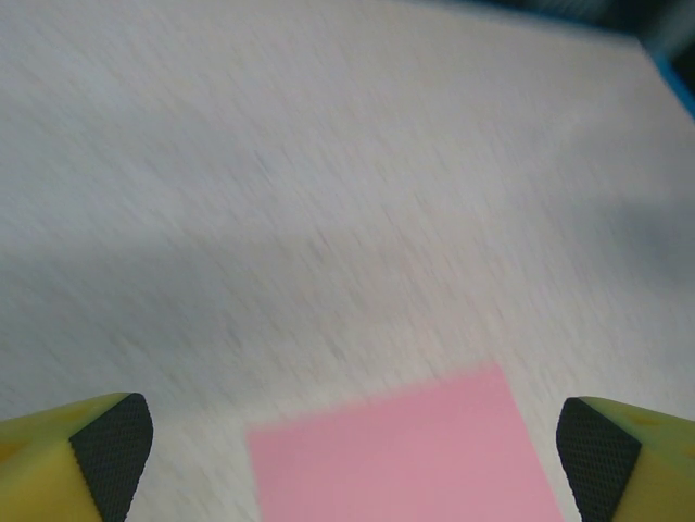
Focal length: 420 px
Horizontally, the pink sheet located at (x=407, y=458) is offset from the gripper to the right.
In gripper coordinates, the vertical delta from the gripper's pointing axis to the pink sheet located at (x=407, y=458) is 6.1 in down.
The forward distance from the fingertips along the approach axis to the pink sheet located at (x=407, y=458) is 4.3 in.
